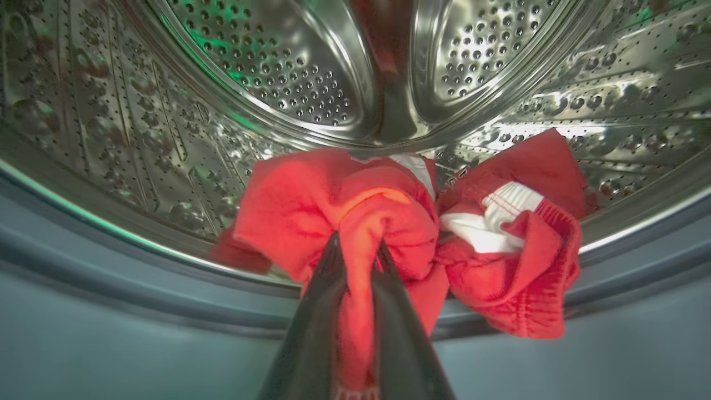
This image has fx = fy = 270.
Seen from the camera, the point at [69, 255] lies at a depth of 114 millimeters.
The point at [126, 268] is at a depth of 129 millimeters.
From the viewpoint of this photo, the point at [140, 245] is 137 millimeters away.
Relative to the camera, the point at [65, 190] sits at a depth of 123 millimeters.
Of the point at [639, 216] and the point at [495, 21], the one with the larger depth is the point at [495, 21].
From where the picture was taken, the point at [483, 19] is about 282 millimeters away.
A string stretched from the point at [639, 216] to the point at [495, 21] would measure 270 millimeters.
